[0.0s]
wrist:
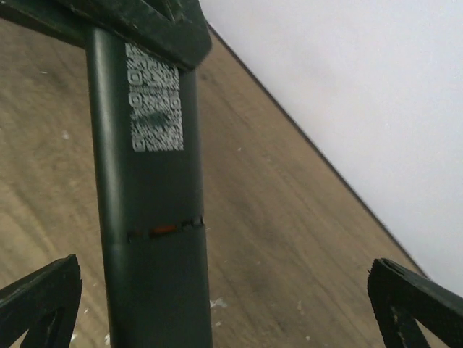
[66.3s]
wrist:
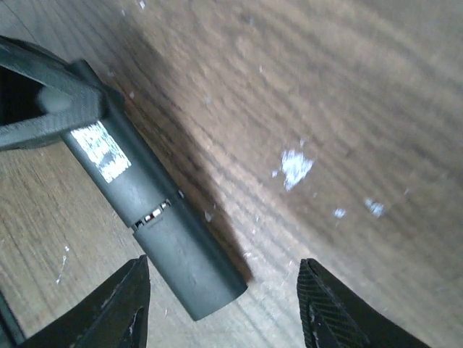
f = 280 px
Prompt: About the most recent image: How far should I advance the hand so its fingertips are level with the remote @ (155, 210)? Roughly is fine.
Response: roughly 59mm

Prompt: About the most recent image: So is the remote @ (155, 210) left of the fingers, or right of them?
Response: left

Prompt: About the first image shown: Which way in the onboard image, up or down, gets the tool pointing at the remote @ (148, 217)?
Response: up

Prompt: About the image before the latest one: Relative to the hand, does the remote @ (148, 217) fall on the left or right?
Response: left

